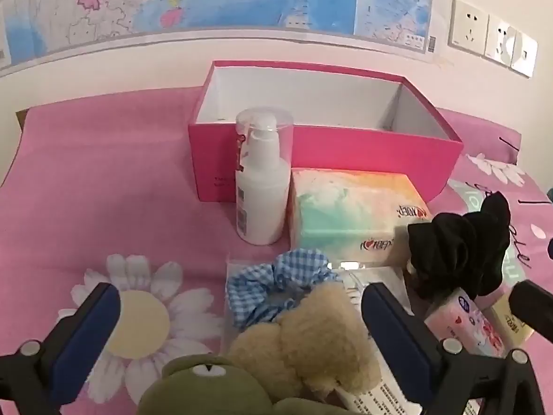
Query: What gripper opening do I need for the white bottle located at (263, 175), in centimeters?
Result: 4.3
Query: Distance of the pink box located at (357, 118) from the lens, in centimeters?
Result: 40.1
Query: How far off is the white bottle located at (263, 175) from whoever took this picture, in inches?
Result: 8.5
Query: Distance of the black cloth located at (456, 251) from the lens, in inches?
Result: 6.1
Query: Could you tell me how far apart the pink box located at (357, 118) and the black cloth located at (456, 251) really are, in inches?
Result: 11.7
